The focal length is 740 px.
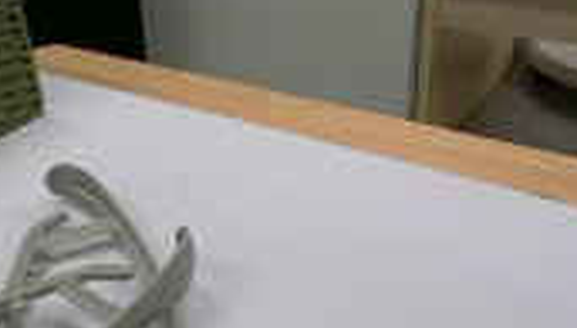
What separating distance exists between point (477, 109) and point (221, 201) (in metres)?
1.546

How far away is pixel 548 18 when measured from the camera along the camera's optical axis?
57.43 inches

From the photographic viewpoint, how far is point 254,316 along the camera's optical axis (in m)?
0.363

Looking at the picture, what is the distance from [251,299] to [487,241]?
136mm

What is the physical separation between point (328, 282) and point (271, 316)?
40 mm

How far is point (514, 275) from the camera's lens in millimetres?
388

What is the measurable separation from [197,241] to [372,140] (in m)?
0.168

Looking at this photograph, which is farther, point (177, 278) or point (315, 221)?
point (315, 221)

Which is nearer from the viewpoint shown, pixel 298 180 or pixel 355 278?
pixel 355 278

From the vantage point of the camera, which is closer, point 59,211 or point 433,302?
point 433,302

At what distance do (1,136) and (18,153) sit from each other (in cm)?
3.5

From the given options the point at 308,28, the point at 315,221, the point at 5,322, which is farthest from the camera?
the point at 308,28

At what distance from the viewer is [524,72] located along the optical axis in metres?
2.089

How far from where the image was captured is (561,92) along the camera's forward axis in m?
1.965

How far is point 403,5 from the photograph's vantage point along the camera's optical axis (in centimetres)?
154.6

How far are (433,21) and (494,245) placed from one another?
1.204 m

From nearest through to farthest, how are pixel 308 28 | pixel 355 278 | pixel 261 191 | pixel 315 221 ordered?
pixel 355 278 → pixel 315 221 → pixel 261 191 → pixel 308 28

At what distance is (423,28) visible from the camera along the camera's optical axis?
1.562 m

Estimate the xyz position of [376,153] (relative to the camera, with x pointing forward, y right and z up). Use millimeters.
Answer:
(515, 58, 6)

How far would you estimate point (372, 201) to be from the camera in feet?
1.485

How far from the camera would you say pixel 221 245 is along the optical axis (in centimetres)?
41.7

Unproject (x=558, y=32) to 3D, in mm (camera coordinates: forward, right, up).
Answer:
(1460, 492, 237)

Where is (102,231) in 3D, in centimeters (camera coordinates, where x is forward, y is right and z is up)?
(42.6, -11.0, -4.0)
